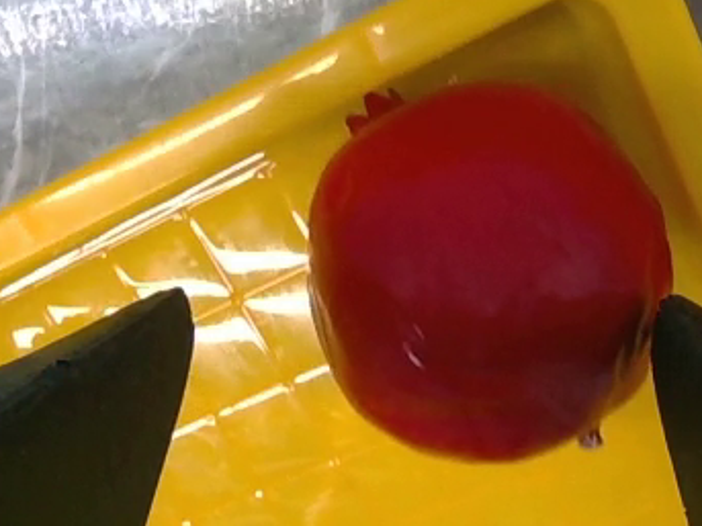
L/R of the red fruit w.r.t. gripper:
Right.
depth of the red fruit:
5 inches.
